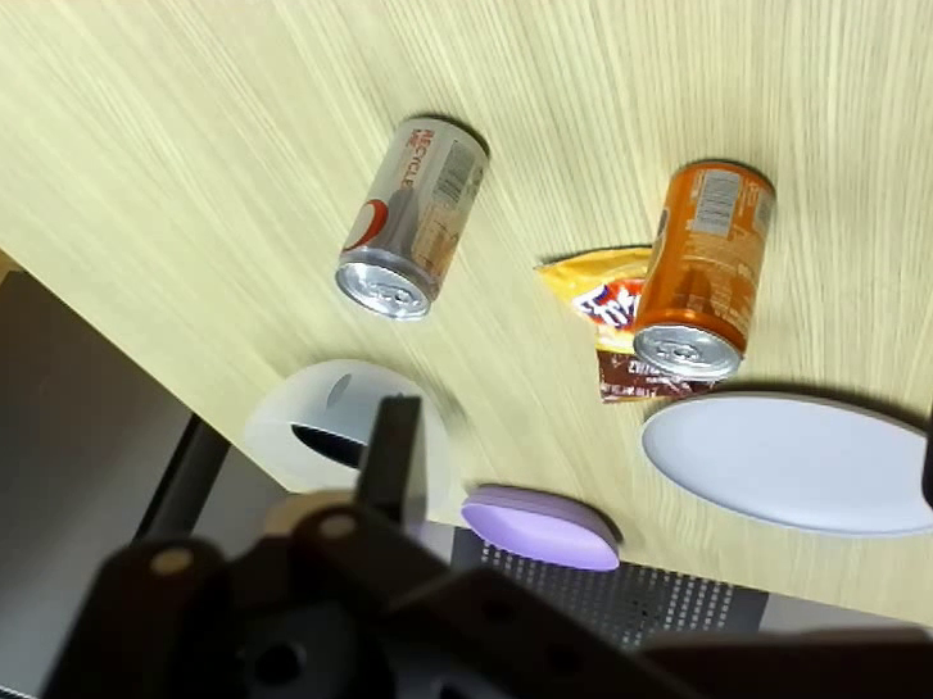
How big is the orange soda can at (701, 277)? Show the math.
Physical size ≈ 10.8 cm
Edges: (681, 376), (726, 161)
Apparent size = √((726 - 681)² + (376 - 161)²) = 220 px
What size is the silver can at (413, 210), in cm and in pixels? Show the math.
Physical size ≈ 10.7 cm
Edges: (375, 312), (447, 121)
Apparent size = √((447 - 375)² + (312 - 121)²) = 204 px
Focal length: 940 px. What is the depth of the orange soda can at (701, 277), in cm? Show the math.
Distance from the camera = focal length · physical size / apparent size = 940 · 10.8 / 220 = 46.1 cm
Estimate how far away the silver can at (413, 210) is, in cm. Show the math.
Distance from the camera = focal length · physical size / apparent size = 940 · 10.7 / 204 = 49.3 cm
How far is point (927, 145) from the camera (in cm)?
41.9
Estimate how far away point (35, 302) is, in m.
2.355
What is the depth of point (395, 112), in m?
0.509
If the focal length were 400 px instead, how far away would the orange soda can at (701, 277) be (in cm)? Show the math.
Distance from the camera = focal length · physical size / apparent size = 400 · 10.8 / 220 = 19.6 cm
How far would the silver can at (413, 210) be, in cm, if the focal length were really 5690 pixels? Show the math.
Distance from the camera = focal length · physical size / apparent size = 5690 · 10.7 / 204 = 298.4 cm
